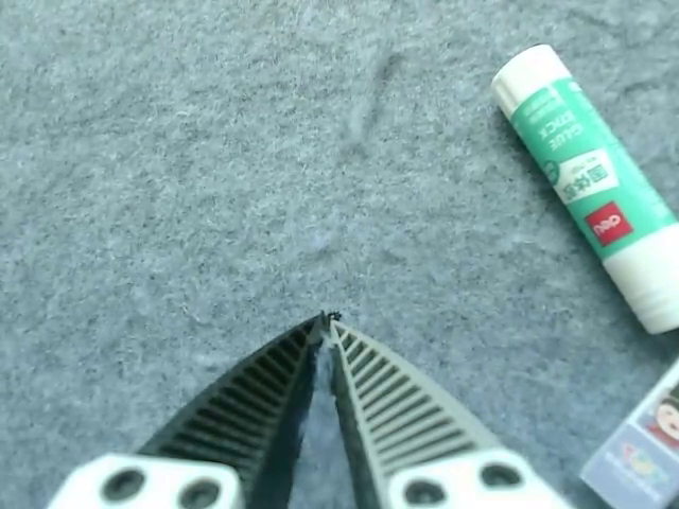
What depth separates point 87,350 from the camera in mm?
169

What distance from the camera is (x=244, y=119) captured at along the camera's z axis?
0.175 meters

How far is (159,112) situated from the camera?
0.185 meters

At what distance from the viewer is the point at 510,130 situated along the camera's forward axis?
0.150m

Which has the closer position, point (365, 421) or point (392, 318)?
point (365, 421)

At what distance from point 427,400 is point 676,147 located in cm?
10.7

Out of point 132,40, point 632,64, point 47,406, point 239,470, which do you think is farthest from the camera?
point 132,40

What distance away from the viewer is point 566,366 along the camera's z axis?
131 mm

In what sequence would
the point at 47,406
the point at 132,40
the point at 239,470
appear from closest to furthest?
the point at 239,470 → the point at 47,406 → the point at 132,40

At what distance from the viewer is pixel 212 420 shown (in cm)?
9.1

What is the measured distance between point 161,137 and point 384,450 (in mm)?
147

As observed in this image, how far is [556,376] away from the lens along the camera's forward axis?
0.430 ft

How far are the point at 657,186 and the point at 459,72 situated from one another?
0.068 meters

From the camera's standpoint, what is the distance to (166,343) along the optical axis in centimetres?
16.2

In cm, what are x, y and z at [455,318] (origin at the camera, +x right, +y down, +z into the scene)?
(3.4, 1.9, 14.1)

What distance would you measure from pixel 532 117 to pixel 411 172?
0.127ft

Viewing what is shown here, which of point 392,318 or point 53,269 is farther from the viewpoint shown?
point 53,269

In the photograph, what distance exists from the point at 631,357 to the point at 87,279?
17.7cm

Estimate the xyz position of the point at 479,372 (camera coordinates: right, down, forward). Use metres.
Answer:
(0.040, 0.033, 0.136)

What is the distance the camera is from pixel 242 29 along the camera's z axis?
185mm

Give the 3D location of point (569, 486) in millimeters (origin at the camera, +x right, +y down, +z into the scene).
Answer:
(60, 60, 125)

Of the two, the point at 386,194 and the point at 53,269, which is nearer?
the point at 386,194

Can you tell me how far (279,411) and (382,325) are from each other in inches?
2.33
